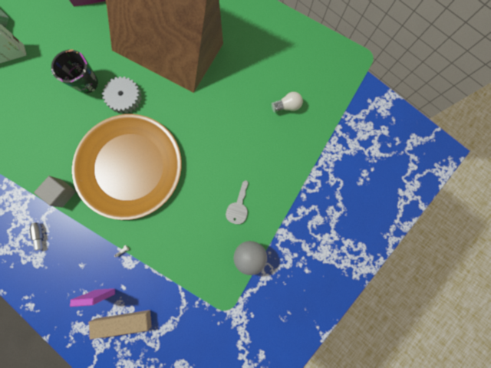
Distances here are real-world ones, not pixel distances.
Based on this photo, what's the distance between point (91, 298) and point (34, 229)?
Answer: 0.132 metres.
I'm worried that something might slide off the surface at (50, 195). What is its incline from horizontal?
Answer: 0 degrees.
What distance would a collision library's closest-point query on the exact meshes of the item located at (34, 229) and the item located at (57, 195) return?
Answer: 0.032 metres.
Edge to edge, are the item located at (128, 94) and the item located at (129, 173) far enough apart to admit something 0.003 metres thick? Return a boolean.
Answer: True
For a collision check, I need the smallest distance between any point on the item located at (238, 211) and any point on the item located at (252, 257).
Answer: 0.027 metres.
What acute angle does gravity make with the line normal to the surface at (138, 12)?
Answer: 61 degrees.
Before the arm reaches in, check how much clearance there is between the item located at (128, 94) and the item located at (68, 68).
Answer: 0.016 metres.
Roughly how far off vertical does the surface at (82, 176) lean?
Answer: 70 degrees.
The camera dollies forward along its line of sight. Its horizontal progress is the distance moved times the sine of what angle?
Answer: 9 degrees.
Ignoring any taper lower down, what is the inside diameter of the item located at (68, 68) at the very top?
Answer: 0.040 metres.
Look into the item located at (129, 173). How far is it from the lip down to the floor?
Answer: 0.008 metres.
